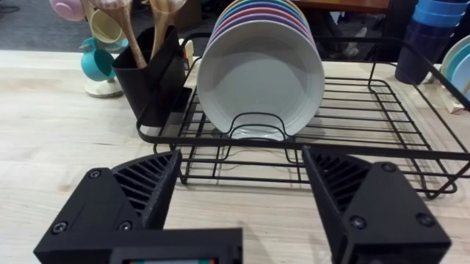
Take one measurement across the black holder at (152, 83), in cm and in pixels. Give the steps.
Actual size ≈ 12.9 cm
Opposite edges: (138, 37), (174, 111)
Size in the image = √((174 − 138)² + (111 − 37)²) = 82 px
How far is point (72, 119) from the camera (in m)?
0.466
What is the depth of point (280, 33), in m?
0.343
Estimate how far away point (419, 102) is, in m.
0.505
